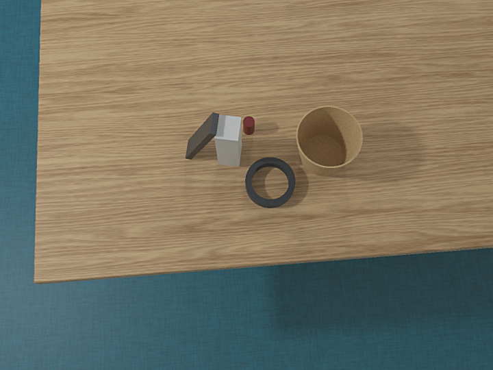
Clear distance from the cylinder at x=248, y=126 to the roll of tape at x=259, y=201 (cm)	6.5
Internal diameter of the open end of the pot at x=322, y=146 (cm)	12.1
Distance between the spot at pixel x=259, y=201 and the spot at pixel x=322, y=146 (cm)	18.1
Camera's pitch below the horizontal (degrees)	74
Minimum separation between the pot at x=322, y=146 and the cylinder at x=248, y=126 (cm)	9.6
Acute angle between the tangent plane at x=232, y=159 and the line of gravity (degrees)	0
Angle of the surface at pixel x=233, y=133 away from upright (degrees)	90
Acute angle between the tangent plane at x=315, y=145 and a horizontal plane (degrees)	0
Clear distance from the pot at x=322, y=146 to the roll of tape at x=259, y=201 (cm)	2.6
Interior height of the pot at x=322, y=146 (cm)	10.4
